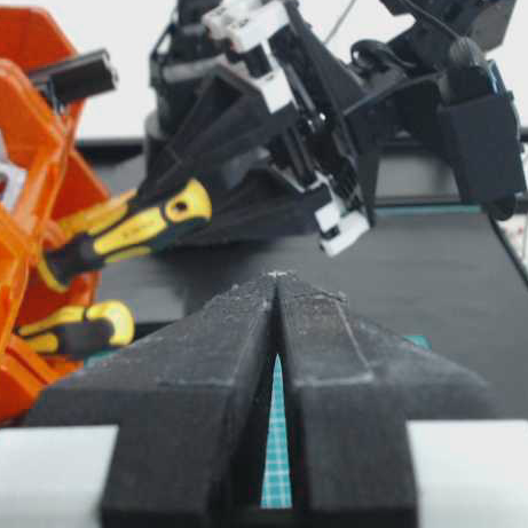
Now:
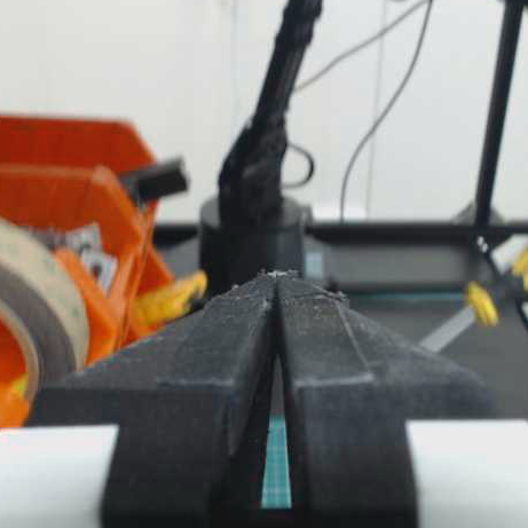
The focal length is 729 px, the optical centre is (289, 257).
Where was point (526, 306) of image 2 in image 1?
[500, 221]
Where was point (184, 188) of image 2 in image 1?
[112, 87]
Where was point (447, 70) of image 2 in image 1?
out of view
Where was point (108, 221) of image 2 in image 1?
[14, 126]
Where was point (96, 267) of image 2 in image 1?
[0, 180]
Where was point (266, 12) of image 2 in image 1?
out of view
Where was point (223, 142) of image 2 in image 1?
hidden
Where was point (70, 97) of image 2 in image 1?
hidden
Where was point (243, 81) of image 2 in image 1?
out of view
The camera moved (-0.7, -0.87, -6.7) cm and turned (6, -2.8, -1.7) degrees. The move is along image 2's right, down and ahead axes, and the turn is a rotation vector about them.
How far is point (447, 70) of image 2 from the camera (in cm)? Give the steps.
Same point in image 1: out of view, so can't triangulate
Estimated depth ≈ 156.7 cm
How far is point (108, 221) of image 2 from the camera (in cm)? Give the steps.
Same point in image 1: (14, 126)
Lens distortion: small
Without the rotation = (14, 126) rotated by (-6, 2.8, 1.7) degrees = (60, 198)
Shift in x = 60 - 108 = -48 px
Pixels from centre = 60 - 289 = -229 px
Depth = (focal length * move right - pixels from centre * move ahead) / shift = (729 * (-0.7) - (-229) * (-6.7)) / (-48) = (-510.3 - 1534.3) / (-48) = -2044.6 / (-48) = 42.6 cm
